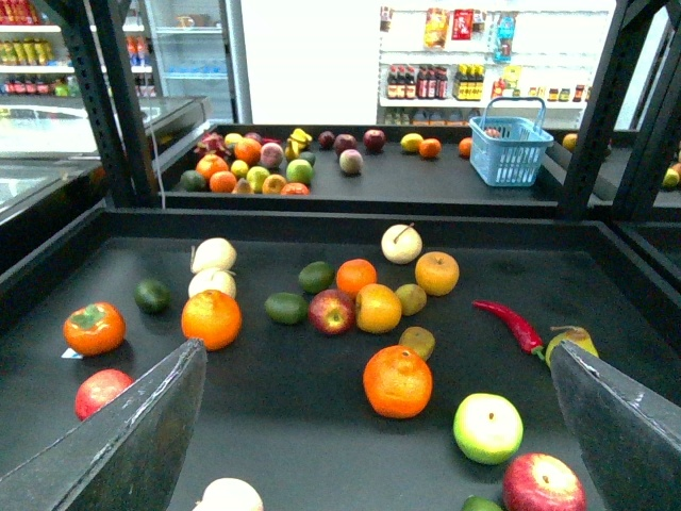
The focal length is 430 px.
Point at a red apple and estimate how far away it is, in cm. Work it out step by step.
Pixel: (332, 311)
Edges: (309, 311), (353, 311)
Size in the image = 353 - 309 = 44 px
True size ~ 7.7 cm
Depth = focal length * true size / size in the image = 430 * 7.7 / 44 = 75.2 cm
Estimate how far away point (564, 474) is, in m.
0.470
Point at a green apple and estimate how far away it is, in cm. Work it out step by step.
Pixel: (487, 428)
Edges: (452, 429), (524, 429)
Size in the image = 524 - 452 = 72 px
True size ~ 8.7 cm
Depth = focal length * true size / size in the image = 430 * 8.7 / 72 = 52.0 cm
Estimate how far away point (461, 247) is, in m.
1.030
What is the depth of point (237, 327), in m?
0.716
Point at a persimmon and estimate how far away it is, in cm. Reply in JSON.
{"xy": [94, 327], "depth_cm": 67.1}
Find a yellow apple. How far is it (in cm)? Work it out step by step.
Pixel: (435, 273)
Edges: (437, 251), (437, 296)
Size in the image = 296 - 251 = 45 px
True size ~ 9.2 cm
Depth = focal length * true size / size in the image = 430 * 9.2 / 45 = 87.9 cm
